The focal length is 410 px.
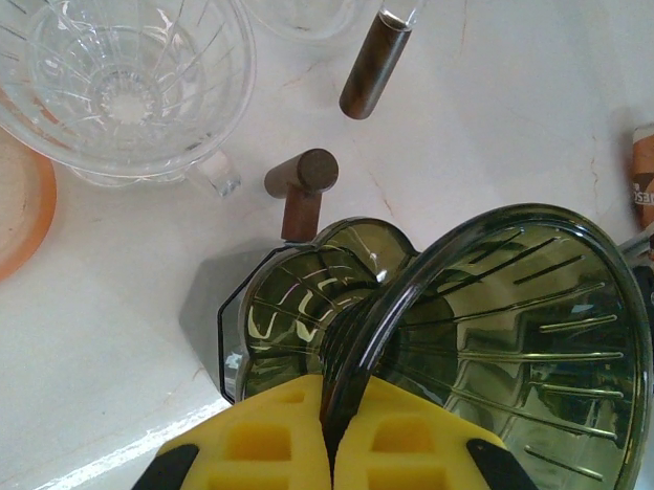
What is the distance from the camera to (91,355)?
0.22m

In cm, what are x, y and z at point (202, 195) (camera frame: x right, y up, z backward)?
(-7.4, 3.0, -24.6)

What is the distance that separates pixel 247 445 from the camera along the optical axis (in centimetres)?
7.0

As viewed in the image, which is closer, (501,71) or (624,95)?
(501,71)

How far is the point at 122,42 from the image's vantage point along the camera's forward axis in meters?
0.23

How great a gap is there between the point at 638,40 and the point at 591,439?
48.5 cm

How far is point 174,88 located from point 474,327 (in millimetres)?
210

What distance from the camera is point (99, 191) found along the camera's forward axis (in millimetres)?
224

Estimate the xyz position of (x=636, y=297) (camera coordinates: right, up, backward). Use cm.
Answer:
(8.7, -1.5, -11.4)

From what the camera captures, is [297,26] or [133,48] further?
[297,26]

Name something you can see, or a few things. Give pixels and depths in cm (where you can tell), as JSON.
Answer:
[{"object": "green dripper", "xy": [520, 340], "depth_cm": 13.6}, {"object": "short brown peg", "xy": [303, 194], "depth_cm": 18.7}, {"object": "dark jug", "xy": [289, 302]}]

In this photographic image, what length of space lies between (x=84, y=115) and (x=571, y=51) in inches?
16.41

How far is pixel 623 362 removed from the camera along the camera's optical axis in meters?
0.12

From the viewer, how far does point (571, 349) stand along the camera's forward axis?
0.416 feet

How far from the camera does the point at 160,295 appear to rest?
235 millimetres

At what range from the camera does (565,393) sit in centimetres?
12.7

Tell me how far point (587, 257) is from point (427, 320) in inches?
2.42

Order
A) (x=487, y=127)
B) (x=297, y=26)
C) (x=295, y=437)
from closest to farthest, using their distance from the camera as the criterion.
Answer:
1. (x=295, y=437)
2. (x=297, y=26)
3. (x=487, y=127)
